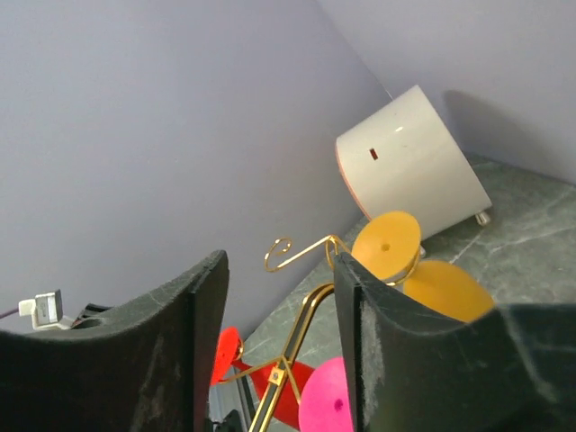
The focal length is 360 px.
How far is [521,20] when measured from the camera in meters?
0.388

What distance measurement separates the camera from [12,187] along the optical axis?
641 mm

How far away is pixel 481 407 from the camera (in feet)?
0.131

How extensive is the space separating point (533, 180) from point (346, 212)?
0.403m

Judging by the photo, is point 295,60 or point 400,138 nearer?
point 400,138

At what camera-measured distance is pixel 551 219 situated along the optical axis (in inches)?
21.66

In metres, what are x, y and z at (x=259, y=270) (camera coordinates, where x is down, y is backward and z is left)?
(0.140, -0.871, 0.086)

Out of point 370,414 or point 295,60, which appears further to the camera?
point 295,60

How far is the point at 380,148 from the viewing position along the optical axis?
55.1cm

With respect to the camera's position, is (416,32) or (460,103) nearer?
(416,32)

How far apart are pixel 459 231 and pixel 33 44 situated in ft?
2.635

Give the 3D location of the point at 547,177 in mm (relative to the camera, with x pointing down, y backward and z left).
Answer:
(-61, -595, -430)

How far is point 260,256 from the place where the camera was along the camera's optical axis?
2.813 feet

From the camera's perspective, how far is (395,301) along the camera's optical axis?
89mm

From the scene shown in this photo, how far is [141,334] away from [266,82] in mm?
715

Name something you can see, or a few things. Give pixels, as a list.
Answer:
- rack wire [302,328]

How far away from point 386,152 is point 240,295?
52.9 centimetres

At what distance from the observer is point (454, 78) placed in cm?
58.0
